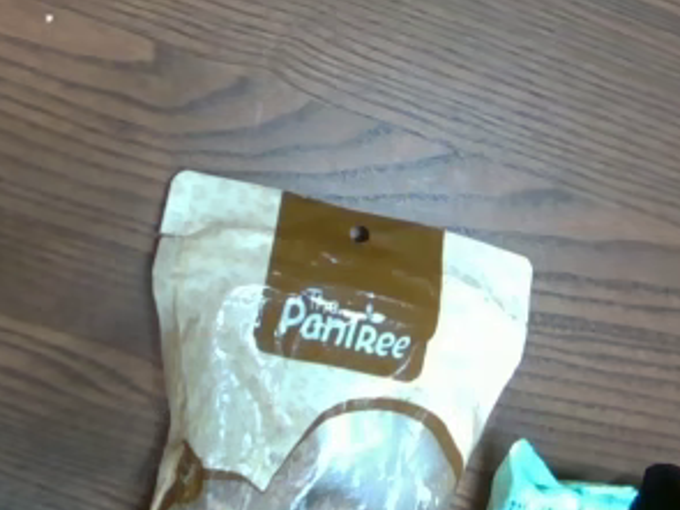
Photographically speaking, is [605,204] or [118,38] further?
[605,204]

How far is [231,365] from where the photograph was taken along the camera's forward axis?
27.2 cm

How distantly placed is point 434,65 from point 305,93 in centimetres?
5.7

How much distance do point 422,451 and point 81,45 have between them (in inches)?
8.22

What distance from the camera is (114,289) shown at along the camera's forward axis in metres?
0.293

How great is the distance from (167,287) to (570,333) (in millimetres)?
172

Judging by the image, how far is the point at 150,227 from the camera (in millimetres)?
296

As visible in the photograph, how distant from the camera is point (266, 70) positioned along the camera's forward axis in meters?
0.306

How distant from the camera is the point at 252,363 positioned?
0.275m

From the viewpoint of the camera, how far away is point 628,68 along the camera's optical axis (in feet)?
1.106

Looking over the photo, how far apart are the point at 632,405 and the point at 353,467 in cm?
13.2

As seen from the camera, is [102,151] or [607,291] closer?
[102,151]

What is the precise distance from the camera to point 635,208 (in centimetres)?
33.7

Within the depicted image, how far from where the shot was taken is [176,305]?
0.905 feet

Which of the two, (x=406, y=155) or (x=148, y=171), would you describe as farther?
(x=406, y=155)

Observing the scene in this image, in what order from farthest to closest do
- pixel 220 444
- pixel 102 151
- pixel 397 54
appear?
pixel 397 54, pixel 102 151, pixel 220 444

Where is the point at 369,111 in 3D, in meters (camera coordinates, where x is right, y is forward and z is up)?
(0.012, 0.314, 0.060)

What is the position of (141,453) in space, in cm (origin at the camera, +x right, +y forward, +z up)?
(-8.0, 29.5, -7.9)

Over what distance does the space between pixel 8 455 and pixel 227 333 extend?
4.06 inches

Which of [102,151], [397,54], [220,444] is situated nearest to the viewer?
[220,444]

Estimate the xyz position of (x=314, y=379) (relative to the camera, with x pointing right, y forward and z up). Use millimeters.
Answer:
(-10, 282, -46)

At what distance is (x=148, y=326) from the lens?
11.64 inches

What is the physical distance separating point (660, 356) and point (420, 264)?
0.120 m
